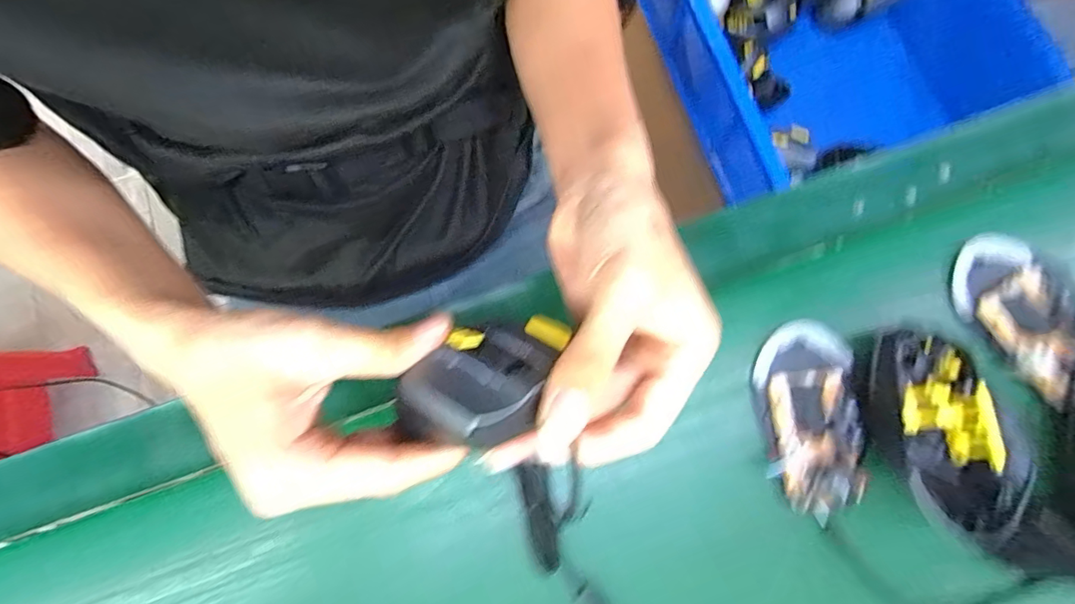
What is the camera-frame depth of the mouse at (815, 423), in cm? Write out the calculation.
Edge pixels: (793, 321), (825, 527)
Real span across the line of sight ~ 13.0 cm
Span in pixels = sqrt((825 - 793)**2 + (527 - 321)**2) = 208 px
Focal length ~ 470 px
Depth = focal length * real span / span in pixels = 470 * 13.0 / 208 = 29.4 cm
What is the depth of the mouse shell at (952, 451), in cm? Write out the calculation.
Edge pixels: (878, 332), (1012, 535)
Real span across the line of sight ~ 14.4 cm
Span in pixels = sqrt((1012 - 878)**2 + (535 - 332)**2) = 243 px
Depth = focal length * real span / span in pixels = 470 * 14.4 / 243 = 27.9 cm
